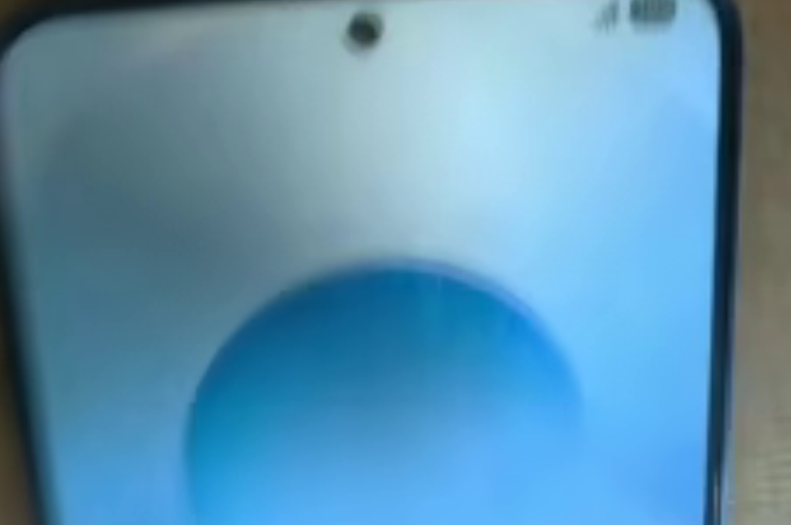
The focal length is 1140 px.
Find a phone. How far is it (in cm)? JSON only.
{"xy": [365, 197], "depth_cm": 11.3}
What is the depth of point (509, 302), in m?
0.118
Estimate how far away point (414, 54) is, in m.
0.110
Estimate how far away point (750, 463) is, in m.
0.137
